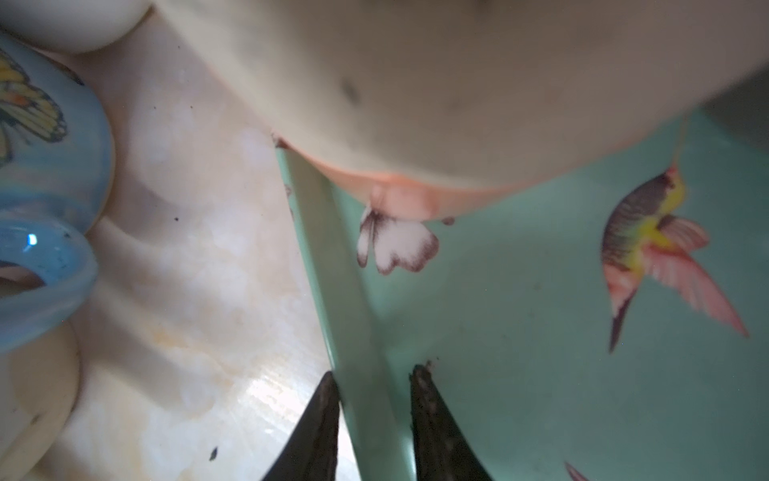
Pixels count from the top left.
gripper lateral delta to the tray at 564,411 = 66 millimeters to the right
